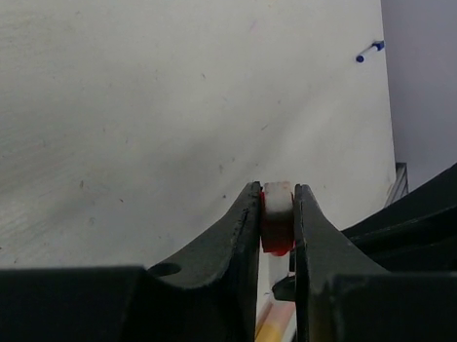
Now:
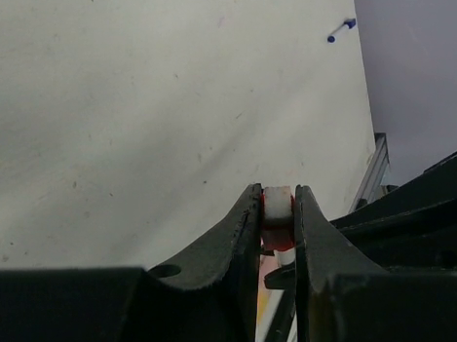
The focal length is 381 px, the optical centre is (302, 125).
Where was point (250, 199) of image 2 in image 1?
on the gripper
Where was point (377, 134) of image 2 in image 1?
[398, 164]
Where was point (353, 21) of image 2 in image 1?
[381, 44]
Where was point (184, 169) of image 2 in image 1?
[204, 179]
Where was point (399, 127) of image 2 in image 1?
[422, 157]
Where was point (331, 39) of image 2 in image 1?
[360, 59]
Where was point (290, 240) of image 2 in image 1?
on the gripper
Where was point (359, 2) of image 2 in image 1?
[386, 25]
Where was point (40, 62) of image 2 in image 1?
[58, 40]
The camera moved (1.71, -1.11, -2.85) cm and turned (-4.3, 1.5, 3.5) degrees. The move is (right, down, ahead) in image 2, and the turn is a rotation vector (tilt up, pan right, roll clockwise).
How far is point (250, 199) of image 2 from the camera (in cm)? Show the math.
Match in image 1: it moves with the camera, so can't triangulate
Estimated depth ≈ 12.3 cm
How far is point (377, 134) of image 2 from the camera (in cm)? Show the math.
Match in image 1: (398, 164)
Lens distortion: small
Corrected for the turn = (398, 164) rotated by (4.3, -1.5, -3.5) degrees = (388, 130)
Parallax in x = 388 - 377 = 11 px
Pixels from centre = 388 - 302 = 86 px
Depth = (focal length · move right - pixels from centre · move ahead) / parallax = (381 · 1.71 - 86 · (-2.85)) / 11 = (651.51 - (-245.1)) / 11 = 896.61 / 11 = 81.5 cm
